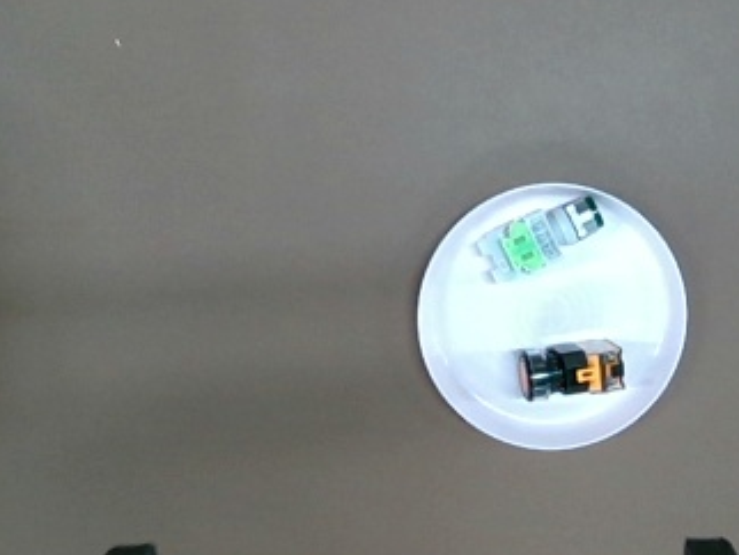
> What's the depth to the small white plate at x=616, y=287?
24.4 inches
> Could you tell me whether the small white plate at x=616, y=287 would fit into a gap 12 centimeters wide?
No
